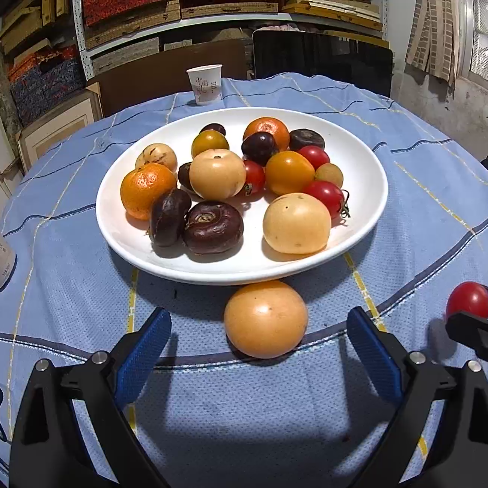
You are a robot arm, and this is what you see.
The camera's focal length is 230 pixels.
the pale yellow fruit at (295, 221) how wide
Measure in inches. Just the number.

1.6

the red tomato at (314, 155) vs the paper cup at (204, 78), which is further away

paper cup

